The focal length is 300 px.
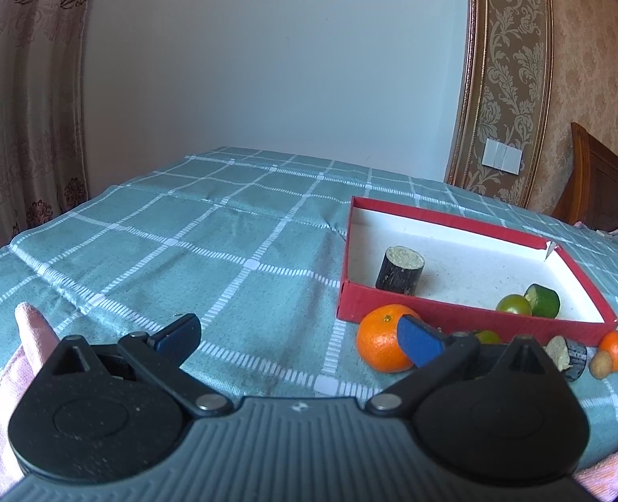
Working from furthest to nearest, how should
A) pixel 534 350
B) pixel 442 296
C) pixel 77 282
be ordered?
1. pixel 442 296
2. pixel 77 282
3. pixel 534 350

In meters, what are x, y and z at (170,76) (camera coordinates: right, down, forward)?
(-0.406, -0.517, 0.702)

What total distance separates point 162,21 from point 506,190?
122.5 cm

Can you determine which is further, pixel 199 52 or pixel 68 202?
pixel 68 202

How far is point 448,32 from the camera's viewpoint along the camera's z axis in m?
0.632

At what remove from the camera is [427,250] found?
315 millimetres

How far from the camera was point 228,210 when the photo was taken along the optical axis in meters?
0.345

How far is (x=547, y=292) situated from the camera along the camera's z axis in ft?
0.690

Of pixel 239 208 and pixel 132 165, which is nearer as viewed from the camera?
pixel 239 208

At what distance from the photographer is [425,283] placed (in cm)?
25.6

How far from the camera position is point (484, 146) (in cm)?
76.3

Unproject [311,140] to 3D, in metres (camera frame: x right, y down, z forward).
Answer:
(0.009, -0.319, 0.820)

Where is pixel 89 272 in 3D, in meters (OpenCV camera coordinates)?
(-0.187, 0.020, 0.203)

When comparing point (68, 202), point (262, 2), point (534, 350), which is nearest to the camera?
point (534, 350)

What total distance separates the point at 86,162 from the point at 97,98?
0.224 metres

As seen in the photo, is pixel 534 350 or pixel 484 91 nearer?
pixel 534 350

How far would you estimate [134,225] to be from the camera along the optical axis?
0.287 metres

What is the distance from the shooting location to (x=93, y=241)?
24.7 cm

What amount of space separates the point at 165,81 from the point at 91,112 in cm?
29.0

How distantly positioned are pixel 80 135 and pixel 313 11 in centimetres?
82.7

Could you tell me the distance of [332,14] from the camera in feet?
2.106

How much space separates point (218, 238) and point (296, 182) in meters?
0.228

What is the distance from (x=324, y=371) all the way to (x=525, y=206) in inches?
42.19
